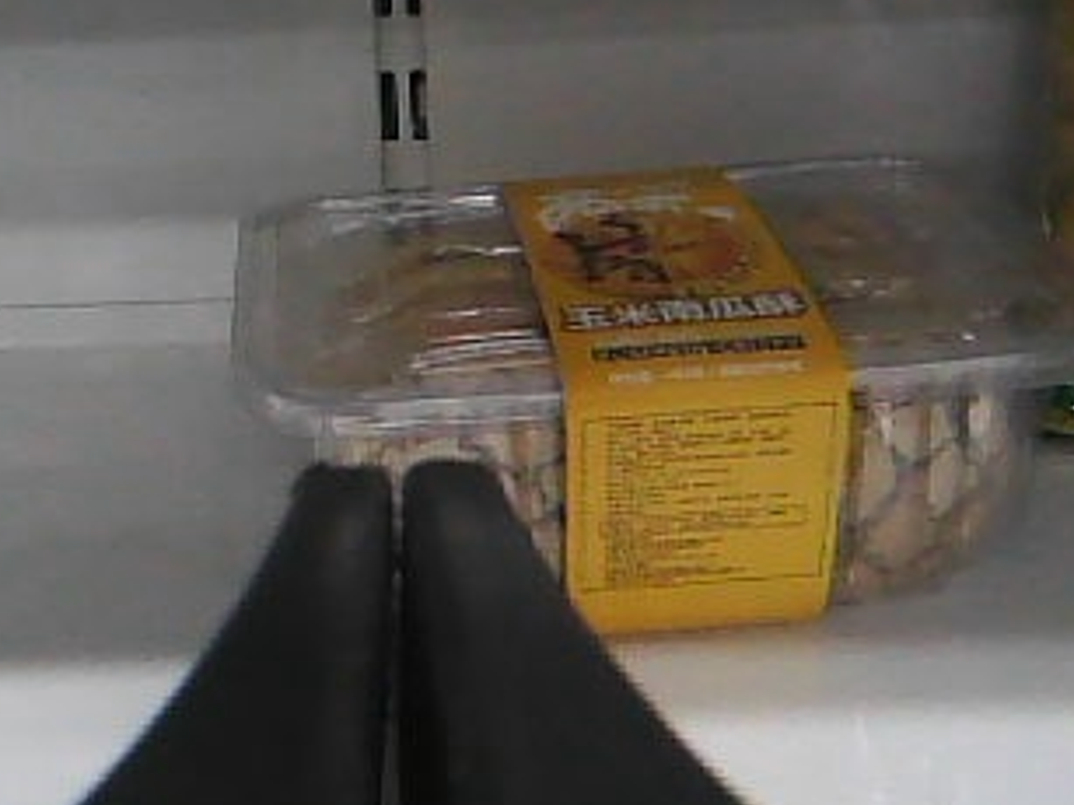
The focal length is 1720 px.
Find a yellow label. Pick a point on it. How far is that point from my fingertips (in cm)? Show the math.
Where the fingertips would meet: pixel (388, 591), depth ≈ 12.0 cm
Yellow label: pixel (708, 379), depth ≈ 44.1 cm
Ahead = object depth − fingertip depth = 44.1 − 12.0 = 32.1 cm
Right of the fingertips ≈ 8.2 cm
Down from the fingertips ≈ 2.6 cm
Straight-line distance = √(ahead² + right² + down²) = √(32.1² + 8.2² + 2.6²) = 33.2 cm
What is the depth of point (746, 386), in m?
0.440
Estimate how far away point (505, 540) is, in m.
0.102
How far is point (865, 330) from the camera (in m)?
0.457
